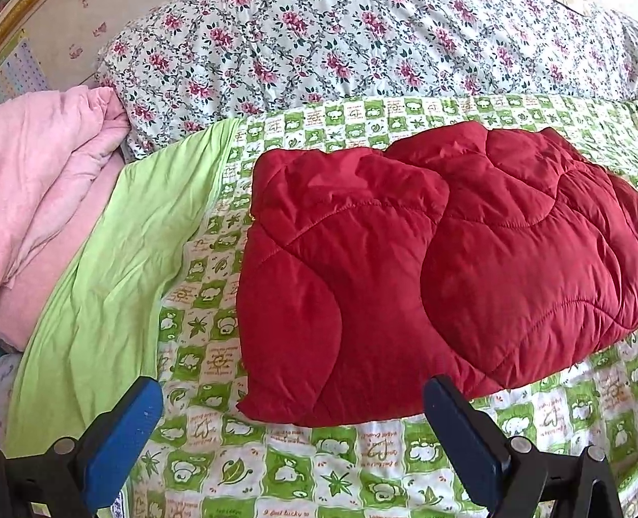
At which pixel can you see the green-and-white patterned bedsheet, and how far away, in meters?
(308,504), 0.170 meters

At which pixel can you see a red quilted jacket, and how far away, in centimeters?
(436,270), 22.1 centimeters

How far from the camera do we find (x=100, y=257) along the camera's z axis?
49.2 cm

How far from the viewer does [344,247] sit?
25.3 cm

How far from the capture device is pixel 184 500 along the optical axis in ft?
0.54

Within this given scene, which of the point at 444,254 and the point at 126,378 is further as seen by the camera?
the point at 126,378

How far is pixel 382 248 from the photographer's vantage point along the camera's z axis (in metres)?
0.24

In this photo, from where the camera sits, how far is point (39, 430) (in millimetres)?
253

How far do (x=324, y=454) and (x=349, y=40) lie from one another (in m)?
0.64

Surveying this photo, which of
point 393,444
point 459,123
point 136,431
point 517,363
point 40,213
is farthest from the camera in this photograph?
point 40,213

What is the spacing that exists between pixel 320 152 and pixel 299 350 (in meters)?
0.23

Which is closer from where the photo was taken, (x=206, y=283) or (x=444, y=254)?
(x=444, y=254)

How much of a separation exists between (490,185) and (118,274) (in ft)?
1.76

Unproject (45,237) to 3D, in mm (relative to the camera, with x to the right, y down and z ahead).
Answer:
(-511, -55, 427)

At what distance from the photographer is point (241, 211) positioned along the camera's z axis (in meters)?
0.48

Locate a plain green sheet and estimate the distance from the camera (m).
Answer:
[104,280], 0.444 m

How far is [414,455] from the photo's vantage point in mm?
206

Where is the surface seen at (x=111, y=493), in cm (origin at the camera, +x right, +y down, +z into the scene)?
(-5.5, 6.2, 5.2)

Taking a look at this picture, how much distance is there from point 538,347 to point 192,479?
277mm

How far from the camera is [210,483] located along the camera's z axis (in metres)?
0.18

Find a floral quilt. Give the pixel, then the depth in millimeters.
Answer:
[358,41], 498 millimeters
